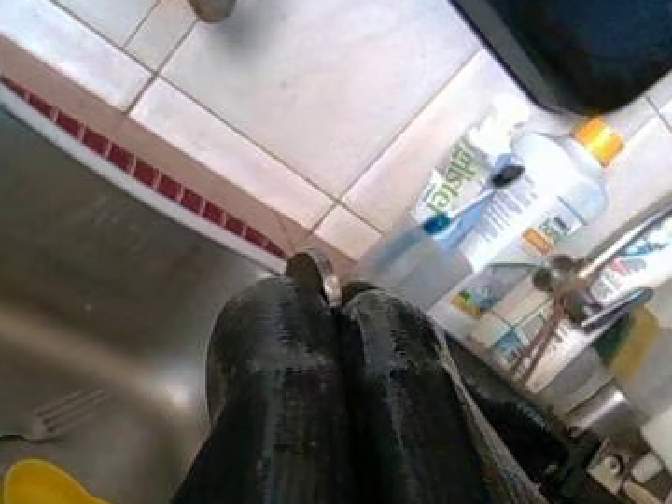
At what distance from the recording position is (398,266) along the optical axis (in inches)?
22.19

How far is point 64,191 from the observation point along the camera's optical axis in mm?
448

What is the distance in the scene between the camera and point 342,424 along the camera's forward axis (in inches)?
2.67

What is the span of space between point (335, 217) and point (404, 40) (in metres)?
0.158

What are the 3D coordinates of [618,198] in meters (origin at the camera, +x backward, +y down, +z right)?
(-0.749, -0.050, 0.271)

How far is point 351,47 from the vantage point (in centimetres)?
56.8

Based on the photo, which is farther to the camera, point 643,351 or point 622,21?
point 643,351

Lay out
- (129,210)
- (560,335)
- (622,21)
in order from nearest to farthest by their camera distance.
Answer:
(129,210) → (622,21) → (560,335)

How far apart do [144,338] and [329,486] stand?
491 millimetres

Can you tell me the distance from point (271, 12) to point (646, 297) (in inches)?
17.72

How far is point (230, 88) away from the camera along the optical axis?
550 mm

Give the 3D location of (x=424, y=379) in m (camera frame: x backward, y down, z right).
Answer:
(-0.072, 0.012, 0.008)

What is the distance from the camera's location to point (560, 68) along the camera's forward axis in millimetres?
594

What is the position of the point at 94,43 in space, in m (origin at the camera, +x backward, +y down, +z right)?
(-0.496, -0.139, -0.162)

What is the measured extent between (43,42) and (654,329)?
609 mm

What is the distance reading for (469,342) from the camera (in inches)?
31.61

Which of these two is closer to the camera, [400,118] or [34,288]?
[34,288]

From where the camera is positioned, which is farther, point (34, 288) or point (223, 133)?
point (223, 133)

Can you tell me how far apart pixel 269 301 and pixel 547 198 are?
56.3 cm

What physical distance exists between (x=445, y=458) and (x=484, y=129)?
0.492 metres

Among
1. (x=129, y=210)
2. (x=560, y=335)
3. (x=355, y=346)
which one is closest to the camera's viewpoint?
(x=355, y=346)

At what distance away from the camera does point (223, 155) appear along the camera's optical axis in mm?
579

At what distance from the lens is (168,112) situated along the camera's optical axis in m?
0.544
